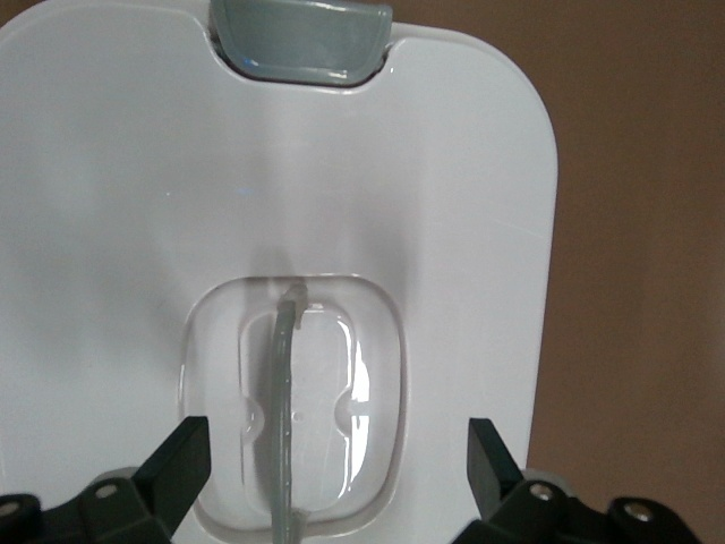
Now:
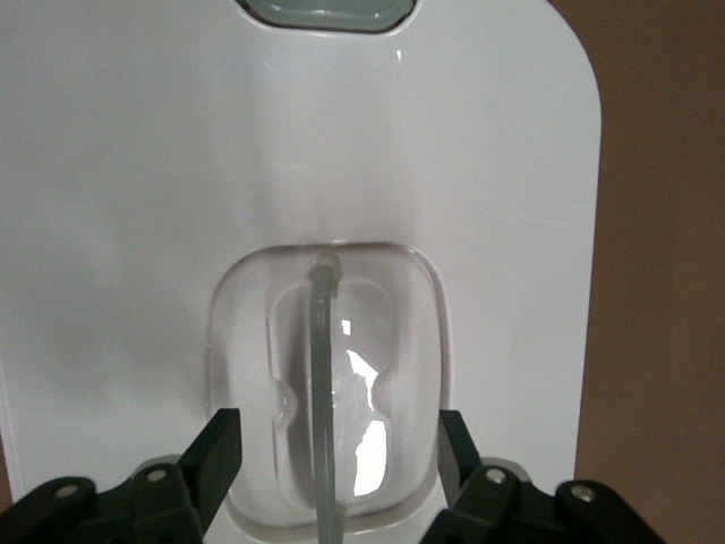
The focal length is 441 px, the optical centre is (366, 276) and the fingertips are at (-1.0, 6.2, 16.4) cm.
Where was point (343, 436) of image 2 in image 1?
[306, 450]
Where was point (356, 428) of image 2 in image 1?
[318, 444]
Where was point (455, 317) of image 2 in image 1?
[414, 342]
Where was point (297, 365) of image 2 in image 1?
[265, 385]
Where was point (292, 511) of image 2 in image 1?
[256, 516]
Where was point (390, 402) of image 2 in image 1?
[350, 421]
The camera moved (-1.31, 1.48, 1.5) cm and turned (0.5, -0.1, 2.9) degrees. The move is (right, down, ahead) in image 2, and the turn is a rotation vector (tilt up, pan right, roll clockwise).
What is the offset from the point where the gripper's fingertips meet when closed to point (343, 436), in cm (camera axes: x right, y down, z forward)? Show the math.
Same point in image 1: (306, 450)
Lens distortion: small
Without the rotation = (306, 450) rotated by (-0.5, 0.1, -2.9) degrees = (316, 457)
Disparity in x = 316 - 343 = -27 px
Pixels from centre = 316 - 366 = -50 px
Depth = (focal length * move right - pixels from centre * move ahead) / disparity = (441 * (-1.31) - (-50) * 1.5) / (-27) = (-577.71 - (-75)) / (-27) = -502.71 / (-27) = 18.6 cm
Right of the camera = (x - centre x) * depth / focal length = (343 - 366) * 18.6 / 441 = -1.0 cm
Down from the camera = (y - centre y) * depth / focal length = (436 - 276) * 18.6 / 441 = 6.7 cm
From the fingertips = (right, down, depth) - fingertips = (-1.0, 6.7, 18.6) - (-1.0, 6.2, 16.4) = (0.0, 0.5, 2.2) cm
Between the fingers? no
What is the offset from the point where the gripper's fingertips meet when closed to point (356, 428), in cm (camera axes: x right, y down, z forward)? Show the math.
Same point in image 1: (318, 444)
Lens distortion: small
Without the rotation = (318, 444) rotated by (-0.5, 0.1, -2.9) degrees = (327, 451)
Disparity in x = 327 - 356 = -29 px
Pixels from centre = 327 - 366 = -39 px
Depth = (focal length * move right - pixels from centre * move ahead) / disparity = (441 * (-1.31) - (-39) * 1.5) / (-29) = (-577.71 - (-58.5)) / (-29) = -519.21 / (-29) = 17.9 cm
Right of the camera = (x - centre x) * depth / focal length = (356 - 366) * 17.9 / 441 = -0.4 cm
Down from the camera = (y - centre y) * depth / focal length = (428 - 276) * 17.9 / 441 = 6.2 cm
From the fingertips = (right, down, depth) - fingertips = (-0.4, 6.2, 17.9) - (-1.0, 6.2, 16.4) = (0.6, 0.0, 1.5) cm
Between the fingers? maybe
